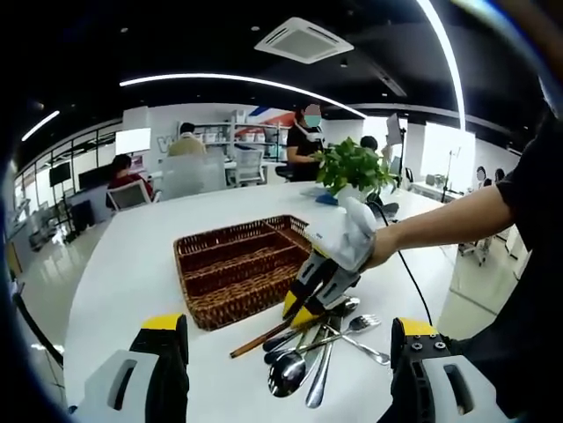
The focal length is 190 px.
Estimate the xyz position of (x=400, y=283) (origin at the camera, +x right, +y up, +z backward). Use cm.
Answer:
(25.4, -13.2, -36.3)

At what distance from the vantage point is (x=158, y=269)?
35.4cm

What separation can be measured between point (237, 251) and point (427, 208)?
125.9 cm

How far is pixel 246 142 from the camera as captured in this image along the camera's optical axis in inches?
158.80

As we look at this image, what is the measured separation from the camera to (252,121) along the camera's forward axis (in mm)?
4115

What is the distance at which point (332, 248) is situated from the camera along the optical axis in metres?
0.20

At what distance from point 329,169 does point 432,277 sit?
601 millimetres

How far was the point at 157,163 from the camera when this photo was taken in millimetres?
3202

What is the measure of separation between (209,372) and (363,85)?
5070mm

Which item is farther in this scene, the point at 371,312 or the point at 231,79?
the point at 231,79

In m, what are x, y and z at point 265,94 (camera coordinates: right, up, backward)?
(-0.673, 3.392, -3.882)

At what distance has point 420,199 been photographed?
1.29 metres

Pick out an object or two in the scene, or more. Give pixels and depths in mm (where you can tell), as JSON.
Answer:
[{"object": "potted plant", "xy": [352, 168], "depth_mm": 717}, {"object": "brown wicker basket", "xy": [237, 260]}, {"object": "thin wooden-handled utensil", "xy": [264, 337], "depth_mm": 238}, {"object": "white table", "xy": [132, 273]}]

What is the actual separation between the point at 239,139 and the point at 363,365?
180.57 inches

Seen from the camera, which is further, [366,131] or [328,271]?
[366,131]

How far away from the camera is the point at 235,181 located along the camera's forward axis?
2.85 meters

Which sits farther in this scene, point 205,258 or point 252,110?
point 252,110

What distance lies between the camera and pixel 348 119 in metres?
5.15
